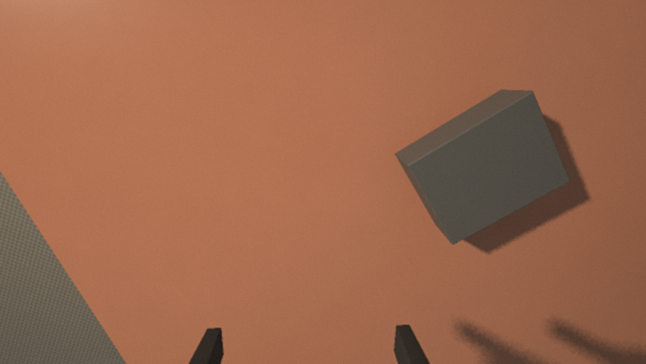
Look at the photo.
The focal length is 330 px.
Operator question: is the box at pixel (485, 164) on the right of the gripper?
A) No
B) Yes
B
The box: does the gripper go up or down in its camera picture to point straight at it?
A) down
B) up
B
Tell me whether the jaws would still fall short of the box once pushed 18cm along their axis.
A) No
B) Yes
A
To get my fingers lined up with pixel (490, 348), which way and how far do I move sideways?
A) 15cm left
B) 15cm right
B
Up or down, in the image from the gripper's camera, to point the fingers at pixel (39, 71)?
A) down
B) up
B
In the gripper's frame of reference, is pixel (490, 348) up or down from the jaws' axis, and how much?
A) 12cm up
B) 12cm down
B
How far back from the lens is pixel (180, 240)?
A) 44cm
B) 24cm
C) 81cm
B
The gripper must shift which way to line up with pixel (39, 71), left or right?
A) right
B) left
B
